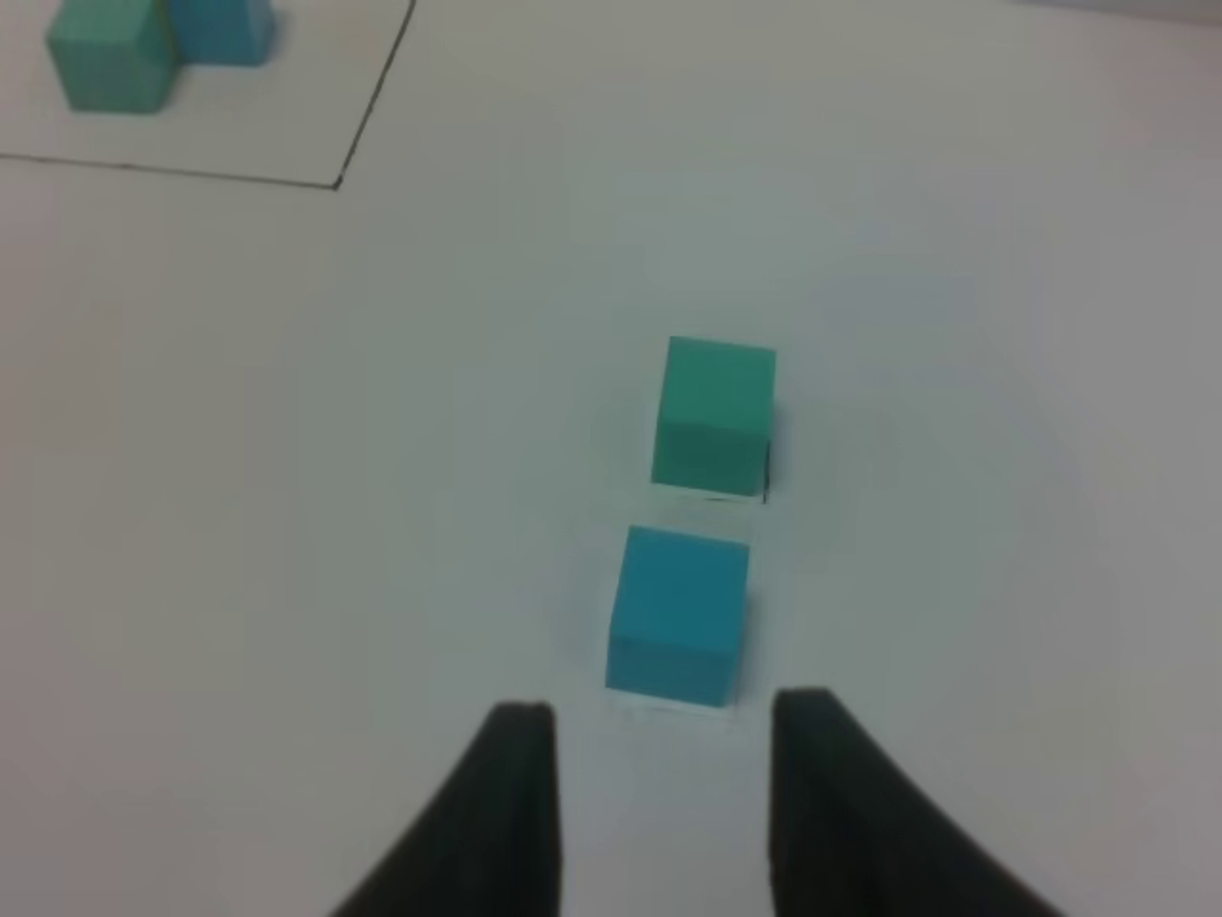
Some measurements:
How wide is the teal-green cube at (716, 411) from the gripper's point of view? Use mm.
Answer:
It's about 40 mm across.
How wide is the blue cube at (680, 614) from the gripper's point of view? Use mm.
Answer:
It's about 40 mm across.
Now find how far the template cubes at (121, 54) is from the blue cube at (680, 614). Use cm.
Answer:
39.3 cm or so.
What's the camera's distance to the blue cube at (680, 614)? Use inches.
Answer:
I'd estimate 14.3 in.
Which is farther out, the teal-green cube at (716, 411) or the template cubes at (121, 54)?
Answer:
Looks like the template cubes.
